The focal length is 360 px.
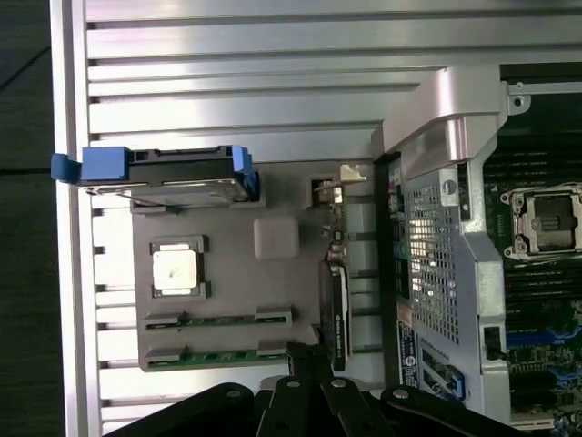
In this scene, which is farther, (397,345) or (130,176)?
(397,345)

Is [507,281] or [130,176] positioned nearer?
[130,176]

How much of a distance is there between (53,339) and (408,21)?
135.4cm

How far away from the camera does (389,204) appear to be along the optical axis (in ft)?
1.172

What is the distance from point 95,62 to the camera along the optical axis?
38.1cm

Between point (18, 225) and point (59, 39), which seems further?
point (18, 225)

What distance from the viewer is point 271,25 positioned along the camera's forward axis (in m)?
0.385

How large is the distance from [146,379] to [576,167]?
498 mm

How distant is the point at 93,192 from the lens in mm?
243

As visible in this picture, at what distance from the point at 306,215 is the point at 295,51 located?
0.585 ft

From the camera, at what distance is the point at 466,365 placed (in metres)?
0.227

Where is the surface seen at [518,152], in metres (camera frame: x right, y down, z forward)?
(0.236, -0.073, 0.367)

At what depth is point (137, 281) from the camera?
36.7 centimetres

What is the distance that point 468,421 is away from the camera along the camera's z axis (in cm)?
8.7

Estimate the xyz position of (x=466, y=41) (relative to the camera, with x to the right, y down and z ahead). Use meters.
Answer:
(0.194, -0.199, 0.389)

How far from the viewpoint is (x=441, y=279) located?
0.259 m

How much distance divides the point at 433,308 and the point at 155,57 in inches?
14.51

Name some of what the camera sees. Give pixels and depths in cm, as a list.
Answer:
- grey tray (237, 285): 36.8 cm
